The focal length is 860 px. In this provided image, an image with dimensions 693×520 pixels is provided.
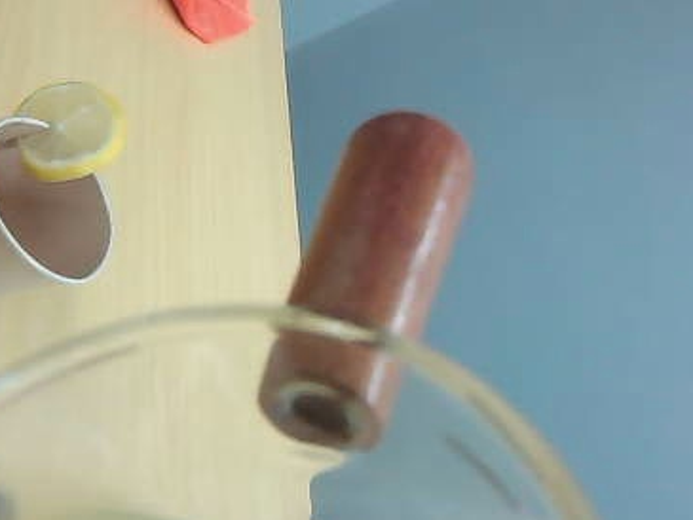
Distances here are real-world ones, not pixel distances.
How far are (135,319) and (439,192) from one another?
45.0cm

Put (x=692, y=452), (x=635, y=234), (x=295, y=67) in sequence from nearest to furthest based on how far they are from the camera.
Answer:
1. (x=692, y=452)
2. (x=635, y=234)
3. (x=295, y=67)

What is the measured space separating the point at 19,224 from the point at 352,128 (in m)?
2.021

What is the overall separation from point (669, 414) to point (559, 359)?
0.237 metres

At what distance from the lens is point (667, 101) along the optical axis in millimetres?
1939

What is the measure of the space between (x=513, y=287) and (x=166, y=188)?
136.2 centimetres

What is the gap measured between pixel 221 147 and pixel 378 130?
64.4 centimetres

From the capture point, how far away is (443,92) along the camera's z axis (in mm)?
2283

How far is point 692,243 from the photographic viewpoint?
1.762m

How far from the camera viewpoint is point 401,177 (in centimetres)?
10.5

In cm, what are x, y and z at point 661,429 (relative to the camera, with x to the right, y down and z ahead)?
(59.2, 31.9, 163.2)

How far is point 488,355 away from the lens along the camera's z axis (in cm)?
185.6

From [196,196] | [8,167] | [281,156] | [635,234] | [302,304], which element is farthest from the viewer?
[635,234]

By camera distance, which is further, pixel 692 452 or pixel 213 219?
pixel 692 452

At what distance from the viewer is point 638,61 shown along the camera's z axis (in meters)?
2.025

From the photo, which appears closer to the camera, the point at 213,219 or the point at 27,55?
the point at 27,55

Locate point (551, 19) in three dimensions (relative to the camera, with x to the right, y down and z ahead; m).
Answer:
(0.529, -0.620, 2.215)

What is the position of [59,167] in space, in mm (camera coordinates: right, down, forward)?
(-125, -40, 376)

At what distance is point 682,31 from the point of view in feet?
6.567

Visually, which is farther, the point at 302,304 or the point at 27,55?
the point at 27,55

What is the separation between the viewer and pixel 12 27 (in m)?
0.536

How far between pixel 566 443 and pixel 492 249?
1.572ft

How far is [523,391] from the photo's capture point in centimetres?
178.3
